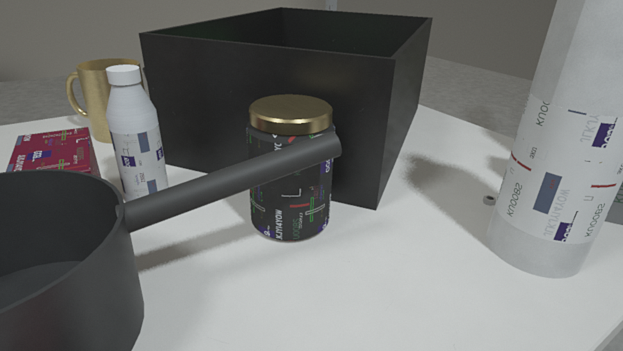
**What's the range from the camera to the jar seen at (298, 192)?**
35.8 cm

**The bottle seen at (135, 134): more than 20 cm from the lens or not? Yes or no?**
Yes

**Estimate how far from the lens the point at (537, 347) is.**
28.8 cm

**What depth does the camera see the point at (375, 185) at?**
43.0 cm

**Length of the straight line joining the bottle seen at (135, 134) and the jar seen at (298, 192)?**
18.1 cm

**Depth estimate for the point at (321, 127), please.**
34.3 cm

